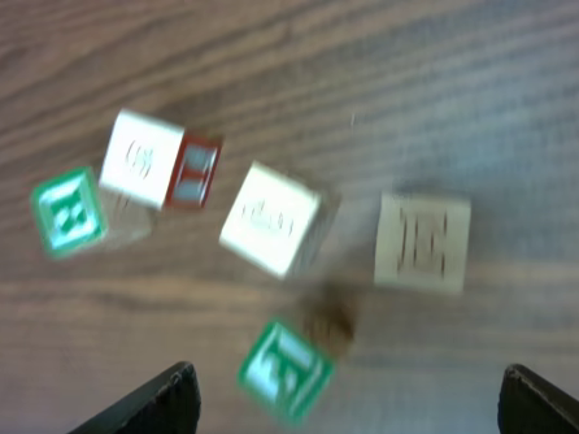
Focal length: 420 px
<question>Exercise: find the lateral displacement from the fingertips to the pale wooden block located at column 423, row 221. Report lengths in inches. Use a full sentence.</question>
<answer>The left-right offset of the pale wooden block located at column 423, row 221 with respect to the end effector is 1.0in right.</answer>
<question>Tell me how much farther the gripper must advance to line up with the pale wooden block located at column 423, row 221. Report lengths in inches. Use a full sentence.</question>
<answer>Only counting the approach direction, the pale wooden block located at column 423, row 221 is forward of the fingertip plane by 2.2in.</answer>
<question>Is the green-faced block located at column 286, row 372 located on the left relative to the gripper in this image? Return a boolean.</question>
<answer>True</answer>
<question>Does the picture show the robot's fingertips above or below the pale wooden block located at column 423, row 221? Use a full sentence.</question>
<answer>The robot's fingertips appear below the pale wooden block located at column 423, row 221 in the picture.</answer>
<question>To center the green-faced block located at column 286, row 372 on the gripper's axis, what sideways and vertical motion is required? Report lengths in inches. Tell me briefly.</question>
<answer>Move 0.9in left and 1.5in down.</answer>
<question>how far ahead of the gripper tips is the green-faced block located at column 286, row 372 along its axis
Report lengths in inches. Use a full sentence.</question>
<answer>Along the tool axis, the green-faced block located at column 286, row 372 sits beyond the tool tip by 1.8in.</answer>
